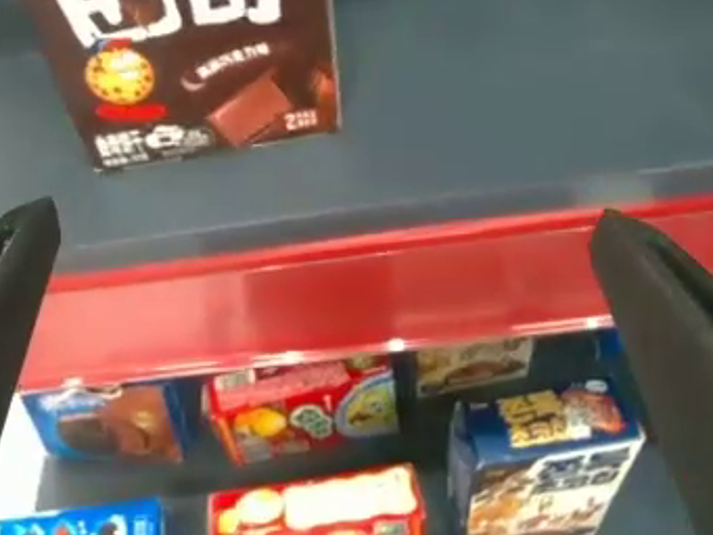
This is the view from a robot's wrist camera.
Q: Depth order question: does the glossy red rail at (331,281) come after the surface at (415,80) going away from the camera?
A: Nope
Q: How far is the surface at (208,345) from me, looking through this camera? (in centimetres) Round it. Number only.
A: 23
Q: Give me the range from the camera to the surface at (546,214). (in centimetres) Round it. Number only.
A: 23
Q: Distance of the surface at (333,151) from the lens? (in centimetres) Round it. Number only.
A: 25
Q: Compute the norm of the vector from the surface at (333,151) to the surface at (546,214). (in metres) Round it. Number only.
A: 0.08
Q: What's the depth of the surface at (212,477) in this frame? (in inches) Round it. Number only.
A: 23
